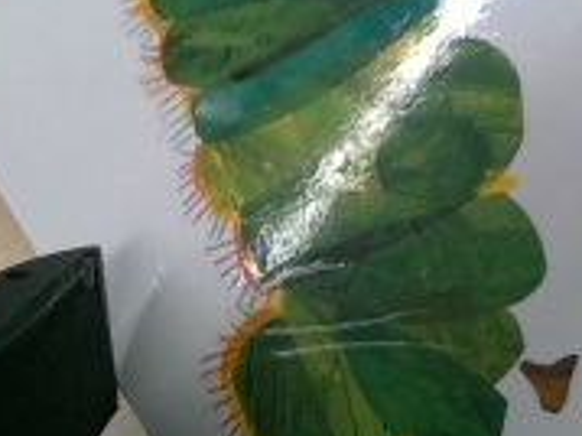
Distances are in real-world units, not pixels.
the point at (313, 11) to the point at (521, 291) dist: 0.05 m
nearer item, the point at (125, 239) vs the point at (521, 291): The point at (521, 291)
the point at (291, 200) z distance from camera: 0.09 m
the point at (287, 86) depth estimate: 0.10 m
camera depth of the point at (63, 63): 0.12 m
the point at (287, 86)–the point at (291, 200) distance: 0.02 m
lens-to-point at (261, 161) distance: 0.09 m
distance from camera to the point at (313, 11): 0.10 m
